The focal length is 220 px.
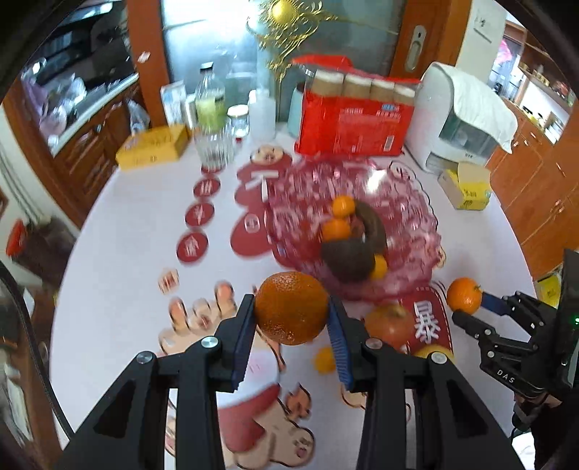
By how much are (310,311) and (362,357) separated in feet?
0.122

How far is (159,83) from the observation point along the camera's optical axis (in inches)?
15.79

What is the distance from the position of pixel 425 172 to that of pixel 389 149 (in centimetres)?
12.3

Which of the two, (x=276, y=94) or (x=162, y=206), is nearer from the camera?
(x=162, y=206)

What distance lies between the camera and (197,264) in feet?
1.059

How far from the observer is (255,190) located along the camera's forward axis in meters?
0.409

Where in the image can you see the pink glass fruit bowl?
[300, 203]

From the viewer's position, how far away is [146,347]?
24.7 centimetres

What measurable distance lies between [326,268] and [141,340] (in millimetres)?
289

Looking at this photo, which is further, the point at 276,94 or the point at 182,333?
the point at 276,94

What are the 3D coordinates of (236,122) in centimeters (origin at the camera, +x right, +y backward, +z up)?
(-12.7, -47.8, 30.3)

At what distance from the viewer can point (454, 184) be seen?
0.417 metres

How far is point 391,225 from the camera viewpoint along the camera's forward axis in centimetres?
36.2

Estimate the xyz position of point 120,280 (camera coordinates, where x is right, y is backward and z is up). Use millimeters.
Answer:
(-282, -295, -59)

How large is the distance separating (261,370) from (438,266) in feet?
1.144

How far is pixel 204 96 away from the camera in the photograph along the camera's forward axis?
15.91 inches

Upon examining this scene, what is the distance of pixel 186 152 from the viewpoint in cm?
47.1

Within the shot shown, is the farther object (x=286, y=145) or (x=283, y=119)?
(x=283, y=119)
